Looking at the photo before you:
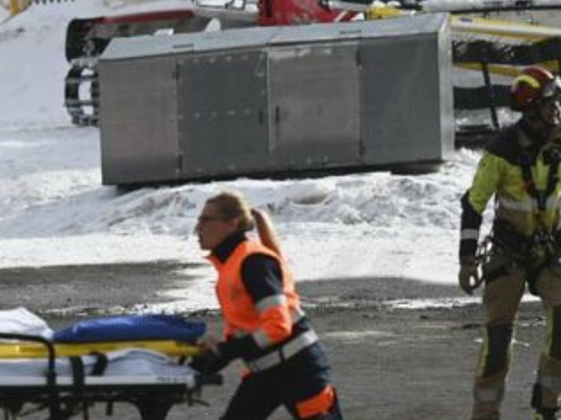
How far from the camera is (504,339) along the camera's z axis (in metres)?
14.6

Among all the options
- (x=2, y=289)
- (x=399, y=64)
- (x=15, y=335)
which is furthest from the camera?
(x=399, y=64)

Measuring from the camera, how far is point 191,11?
117 feet

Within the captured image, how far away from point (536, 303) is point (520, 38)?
8.75m

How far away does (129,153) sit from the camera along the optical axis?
29216 millimetres

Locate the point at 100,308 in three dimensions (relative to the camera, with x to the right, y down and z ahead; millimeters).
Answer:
(-1375, 758, 21300)

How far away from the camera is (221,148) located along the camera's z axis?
2898 cm

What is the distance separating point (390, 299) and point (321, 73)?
7014 millimetres

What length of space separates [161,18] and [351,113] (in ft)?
25.8

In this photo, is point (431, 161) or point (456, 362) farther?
point (431, 161)

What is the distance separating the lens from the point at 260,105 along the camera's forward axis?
28.9 meters

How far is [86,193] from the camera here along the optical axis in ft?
99.3

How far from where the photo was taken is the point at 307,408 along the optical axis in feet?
36.1

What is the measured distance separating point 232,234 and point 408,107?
17685mm

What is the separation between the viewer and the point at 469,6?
3032 centimetres

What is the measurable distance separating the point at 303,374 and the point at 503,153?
399 cm

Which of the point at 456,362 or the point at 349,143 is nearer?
the point at 456,362

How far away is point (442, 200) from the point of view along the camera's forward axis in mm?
27316

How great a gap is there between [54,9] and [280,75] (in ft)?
87.0

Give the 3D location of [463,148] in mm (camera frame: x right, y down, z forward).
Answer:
(1999, -672, 30704)

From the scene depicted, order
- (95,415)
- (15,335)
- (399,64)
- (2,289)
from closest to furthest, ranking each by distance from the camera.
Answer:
1. (15,335)
2. (95,415)
3. (2,289)
4. (399,64)

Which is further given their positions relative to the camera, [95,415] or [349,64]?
[349,64]

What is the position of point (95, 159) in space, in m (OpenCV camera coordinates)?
(-2.21, -0.61, 33.18)
